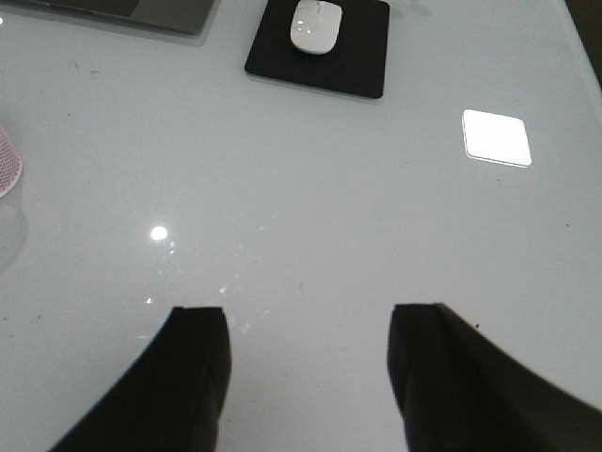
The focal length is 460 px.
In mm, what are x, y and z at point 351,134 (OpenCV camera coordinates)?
(58, -88, 501)

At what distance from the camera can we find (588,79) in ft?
2.01

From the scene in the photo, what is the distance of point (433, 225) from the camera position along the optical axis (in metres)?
0.44

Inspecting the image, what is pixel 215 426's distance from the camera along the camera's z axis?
0.353 ft

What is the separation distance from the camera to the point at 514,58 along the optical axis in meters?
0.62

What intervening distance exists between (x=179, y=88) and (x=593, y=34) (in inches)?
23.01

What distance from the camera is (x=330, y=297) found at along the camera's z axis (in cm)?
38.8

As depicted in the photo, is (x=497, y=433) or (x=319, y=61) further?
(x=319, y=61)

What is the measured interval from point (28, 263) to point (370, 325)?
0.914 feet

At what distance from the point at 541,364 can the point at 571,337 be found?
4.2 cm

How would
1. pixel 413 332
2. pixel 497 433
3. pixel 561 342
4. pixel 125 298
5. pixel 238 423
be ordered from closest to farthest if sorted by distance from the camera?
pixel 497 433
pixel 413 332
pixel 238 423
pixel 125 298
pixel 561 342

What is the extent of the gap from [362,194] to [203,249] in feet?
0.54

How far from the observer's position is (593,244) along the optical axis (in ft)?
1.49

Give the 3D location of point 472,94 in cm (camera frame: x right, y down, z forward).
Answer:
(21.2, -14.6, 56.6)

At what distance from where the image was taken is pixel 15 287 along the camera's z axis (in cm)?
36.1

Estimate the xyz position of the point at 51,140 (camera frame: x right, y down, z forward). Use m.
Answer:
(-0.235, -0.071, 0.446)

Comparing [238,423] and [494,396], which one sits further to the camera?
[238,423]

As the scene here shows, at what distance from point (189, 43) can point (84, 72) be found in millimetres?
124

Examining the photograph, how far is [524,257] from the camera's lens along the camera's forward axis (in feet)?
1.43

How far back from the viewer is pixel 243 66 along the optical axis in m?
0.54

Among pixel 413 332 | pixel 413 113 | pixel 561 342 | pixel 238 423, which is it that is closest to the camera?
pixel 413 332

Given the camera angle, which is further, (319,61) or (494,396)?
(319,61)
